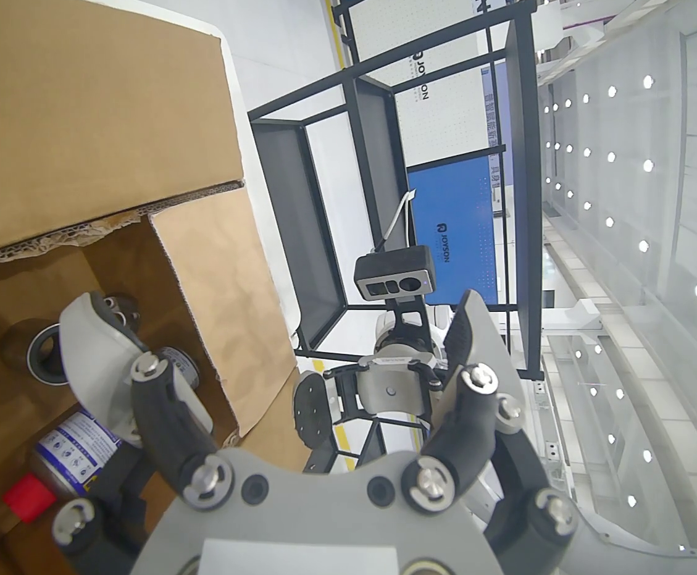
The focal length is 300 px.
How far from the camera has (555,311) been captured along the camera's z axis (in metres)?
4.728

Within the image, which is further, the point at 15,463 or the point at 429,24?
the point at 429,24

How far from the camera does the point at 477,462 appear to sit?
64 mm

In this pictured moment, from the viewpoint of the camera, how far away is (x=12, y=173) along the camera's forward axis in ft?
0.401

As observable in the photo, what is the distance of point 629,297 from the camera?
4493 millimetres

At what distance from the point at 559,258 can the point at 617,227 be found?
885 millimetres

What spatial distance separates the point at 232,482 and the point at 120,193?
0.669ft

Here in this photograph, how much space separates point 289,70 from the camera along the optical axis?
5.790 ft

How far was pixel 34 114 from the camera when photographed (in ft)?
0.413

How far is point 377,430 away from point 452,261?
1.947m

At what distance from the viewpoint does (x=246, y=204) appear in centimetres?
29.8

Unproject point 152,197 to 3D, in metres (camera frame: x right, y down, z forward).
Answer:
(-0.144, -0.066, 0.200)

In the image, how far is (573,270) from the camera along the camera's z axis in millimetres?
5036

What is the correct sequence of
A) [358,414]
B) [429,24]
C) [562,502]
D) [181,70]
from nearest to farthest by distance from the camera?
[562,502] → [181,70] → [358,414] → [429,24]

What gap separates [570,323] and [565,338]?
0.402 m

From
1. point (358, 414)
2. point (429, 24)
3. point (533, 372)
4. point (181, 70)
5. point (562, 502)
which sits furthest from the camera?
point (429, 24)

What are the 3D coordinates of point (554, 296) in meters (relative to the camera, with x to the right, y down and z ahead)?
(3.424, 0.142, 5.123)

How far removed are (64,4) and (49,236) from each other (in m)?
0.129

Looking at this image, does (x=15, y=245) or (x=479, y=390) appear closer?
(x=479, y=390)

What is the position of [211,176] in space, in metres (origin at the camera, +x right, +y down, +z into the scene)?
(-0.122, -0.100, 0.251)

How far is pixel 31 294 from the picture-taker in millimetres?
237

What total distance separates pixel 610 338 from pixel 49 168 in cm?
574.3
